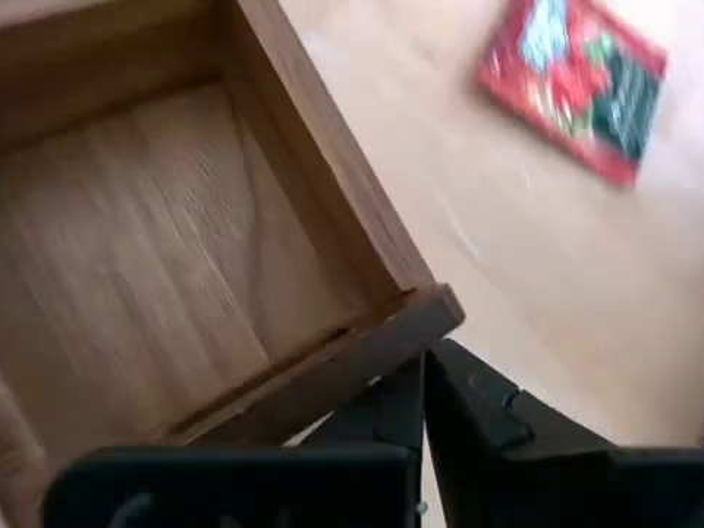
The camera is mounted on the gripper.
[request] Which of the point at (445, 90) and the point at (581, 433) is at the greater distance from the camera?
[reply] It would be the point at (445, 90).
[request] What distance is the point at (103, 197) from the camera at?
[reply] It's about 126 mm away.
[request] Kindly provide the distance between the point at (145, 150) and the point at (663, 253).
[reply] Straight line: 186 mm.
